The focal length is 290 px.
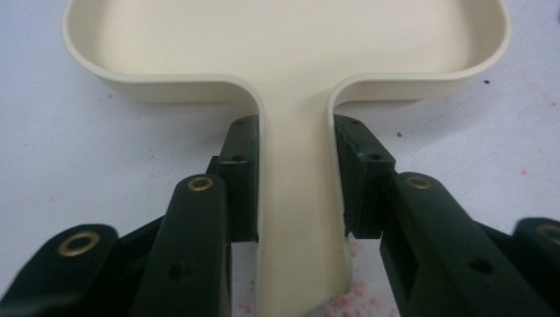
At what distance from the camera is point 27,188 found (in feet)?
0.425

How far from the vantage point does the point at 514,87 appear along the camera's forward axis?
13.6 centimetres

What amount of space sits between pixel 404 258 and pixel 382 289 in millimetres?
55

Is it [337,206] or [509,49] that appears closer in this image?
[337,206]

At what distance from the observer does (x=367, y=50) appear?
0.412 feet

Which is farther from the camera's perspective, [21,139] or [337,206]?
[21,139]

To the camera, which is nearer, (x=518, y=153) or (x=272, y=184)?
(x=272, y=184)

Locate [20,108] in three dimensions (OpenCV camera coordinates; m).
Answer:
(-0.128, -0.025, 0.140)

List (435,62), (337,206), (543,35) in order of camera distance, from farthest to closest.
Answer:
(543,35), (435,62), (337,206)

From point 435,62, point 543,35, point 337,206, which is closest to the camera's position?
point 337,206

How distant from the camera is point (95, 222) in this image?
0.410ft

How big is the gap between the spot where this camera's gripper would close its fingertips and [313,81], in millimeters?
31

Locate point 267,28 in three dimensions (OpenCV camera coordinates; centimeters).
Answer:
(-0.6, -5.9, 13.0)

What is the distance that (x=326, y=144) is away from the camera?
0.336 ft

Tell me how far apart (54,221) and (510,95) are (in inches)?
8.52

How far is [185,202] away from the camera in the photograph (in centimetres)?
6.5

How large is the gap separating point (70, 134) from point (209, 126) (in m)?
0.067

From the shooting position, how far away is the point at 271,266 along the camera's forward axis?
92 millimetres

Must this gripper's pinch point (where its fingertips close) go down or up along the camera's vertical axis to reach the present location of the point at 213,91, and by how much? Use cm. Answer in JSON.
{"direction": "up", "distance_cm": 2.0}

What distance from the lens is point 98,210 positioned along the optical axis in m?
0.126

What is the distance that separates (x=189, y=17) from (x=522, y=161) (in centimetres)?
16.4

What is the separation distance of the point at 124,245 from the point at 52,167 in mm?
102

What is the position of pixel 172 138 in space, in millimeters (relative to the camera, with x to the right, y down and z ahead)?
(-50, -10, 134)

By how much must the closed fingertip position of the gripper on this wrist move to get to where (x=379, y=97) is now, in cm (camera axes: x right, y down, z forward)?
(3.4, -2.0, 0.5)

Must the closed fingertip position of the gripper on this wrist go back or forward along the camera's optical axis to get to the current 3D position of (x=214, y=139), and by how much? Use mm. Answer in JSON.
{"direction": "forward", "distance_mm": 25}

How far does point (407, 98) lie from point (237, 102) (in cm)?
6.9

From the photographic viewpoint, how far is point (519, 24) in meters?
0.145
